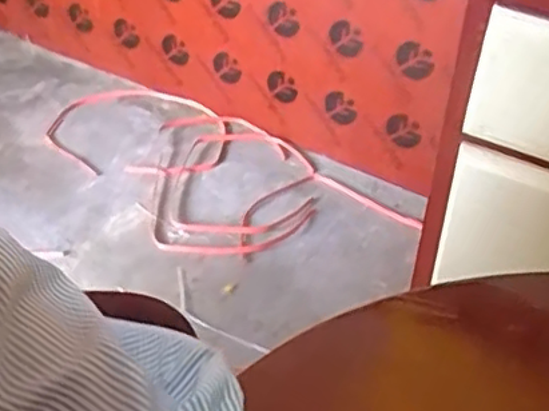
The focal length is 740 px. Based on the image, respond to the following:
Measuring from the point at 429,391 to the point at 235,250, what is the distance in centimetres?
57.7

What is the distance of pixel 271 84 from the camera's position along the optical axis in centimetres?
150.4

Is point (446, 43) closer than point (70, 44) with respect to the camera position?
Yes

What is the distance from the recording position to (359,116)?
1.420m

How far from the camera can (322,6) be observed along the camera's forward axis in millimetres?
1304

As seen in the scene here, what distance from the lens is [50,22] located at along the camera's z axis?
5.855 ft

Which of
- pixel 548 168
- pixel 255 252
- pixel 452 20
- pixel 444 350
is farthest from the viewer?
pixel 255 252

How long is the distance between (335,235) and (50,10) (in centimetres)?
92.5

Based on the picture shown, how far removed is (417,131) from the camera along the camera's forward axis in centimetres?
133.5

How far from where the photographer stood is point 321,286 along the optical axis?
1.204 m

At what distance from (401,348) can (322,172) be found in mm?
734

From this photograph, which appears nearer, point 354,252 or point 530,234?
point 530,234

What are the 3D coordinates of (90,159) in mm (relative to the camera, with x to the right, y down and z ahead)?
(-375, -94, 1520)

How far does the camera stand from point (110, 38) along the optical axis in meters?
1.705

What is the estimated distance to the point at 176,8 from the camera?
5.014 feet

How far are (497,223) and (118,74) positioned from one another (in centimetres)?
122.7

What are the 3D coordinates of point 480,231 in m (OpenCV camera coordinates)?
(0.208, 0.026, 0.745)

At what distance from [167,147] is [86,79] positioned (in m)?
0.377

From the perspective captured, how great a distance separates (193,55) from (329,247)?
0.549 meters

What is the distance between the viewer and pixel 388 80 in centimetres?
133.0

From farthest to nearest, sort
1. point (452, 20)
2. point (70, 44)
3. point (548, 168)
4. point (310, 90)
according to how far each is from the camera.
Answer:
1. point (70, 44)
2. point (310, 90)
3. point (452, 20)
4. point (548, 168)

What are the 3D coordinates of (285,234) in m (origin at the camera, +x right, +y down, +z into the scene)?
(0.019, 0.051, 1.318)

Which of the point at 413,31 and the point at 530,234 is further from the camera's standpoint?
the point at 413,31
